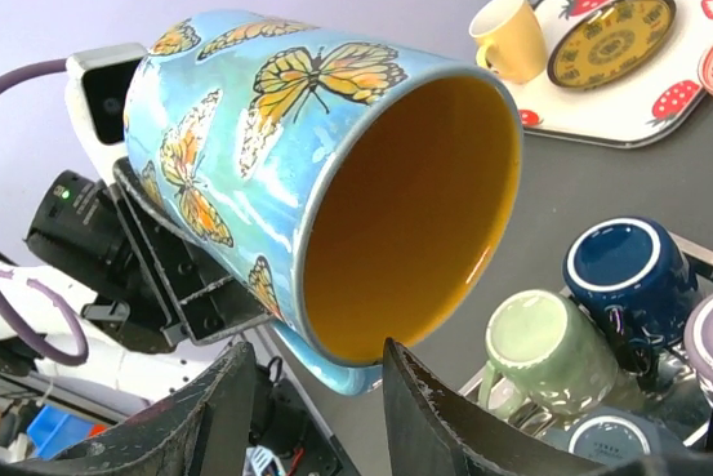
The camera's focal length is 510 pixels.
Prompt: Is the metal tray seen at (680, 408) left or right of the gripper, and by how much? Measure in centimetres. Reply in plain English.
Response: Seen from the wrist camera, the metal tray seen at (680, 408) is offset from the fingertips by 27.7 centimetres to the right.

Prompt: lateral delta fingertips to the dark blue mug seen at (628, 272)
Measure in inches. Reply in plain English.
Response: The lateral shift required before the jaws line up with the dark blue mug seen at (628, 272) is 9.2 inches to the right.

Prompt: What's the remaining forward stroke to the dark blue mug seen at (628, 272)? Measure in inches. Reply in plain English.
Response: Depth-wise, along the approach, the dark blue mug seen at (628, 272) lies in front of the fingers by 6.9 inches.

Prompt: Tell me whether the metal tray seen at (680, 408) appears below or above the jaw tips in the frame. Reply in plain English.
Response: In the frame, the metal tray seen at (680, 408) is below the jaw tips.

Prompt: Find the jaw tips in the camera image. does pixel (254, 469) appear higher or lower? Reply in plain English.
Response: In the camera image, pixel (254, 469) appears lower than the jaw tips.

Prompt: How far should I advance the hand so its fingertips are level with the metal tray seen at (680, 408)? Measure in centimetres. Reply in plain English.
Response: The along-axis distance from the fingertips to the metal tray seen at (680, 408) works out to 9.6 centimetres.

